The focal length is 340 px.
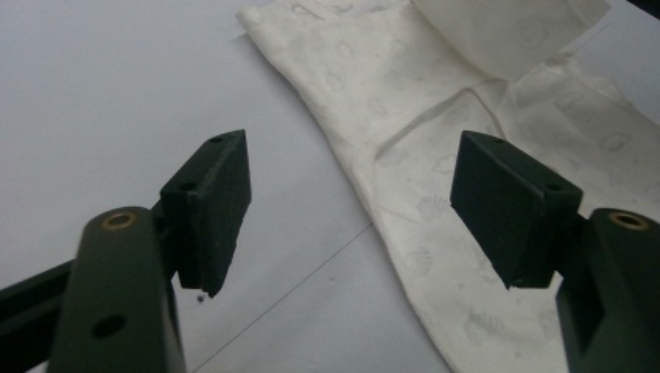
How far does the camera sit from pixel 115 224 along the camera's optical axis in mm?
76

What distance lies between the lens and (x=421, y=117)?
0.727 ft

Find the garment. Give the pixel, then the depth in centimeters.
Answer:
[469,117], 22.3 centimeters

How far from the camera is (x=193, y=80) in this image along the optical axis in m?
0.21

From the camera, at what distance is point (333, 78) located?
0.726 feet

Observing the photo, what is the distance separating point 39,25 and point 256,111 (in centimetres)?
14.4

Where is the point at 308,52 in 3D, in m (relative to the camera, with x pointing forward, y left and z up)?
(0.228, 0.014, 0.091)

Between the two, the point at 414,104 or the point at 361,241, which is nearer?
the point at 361,241

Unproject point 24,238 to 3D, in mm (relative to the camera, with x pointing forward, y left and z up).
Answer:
(147, 134, -23)

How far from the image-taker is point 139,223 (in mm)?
75

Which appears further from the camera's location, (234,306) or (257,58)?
(257,58)

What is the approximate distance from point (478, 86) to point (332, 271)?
168mm

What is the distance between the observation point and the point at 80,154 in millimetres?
171

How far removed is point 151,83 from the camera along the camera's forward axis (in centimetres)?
20.1

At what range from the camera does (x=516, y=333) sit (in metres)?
0.16

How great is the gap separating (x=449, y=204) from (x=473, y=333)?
68 millimetres
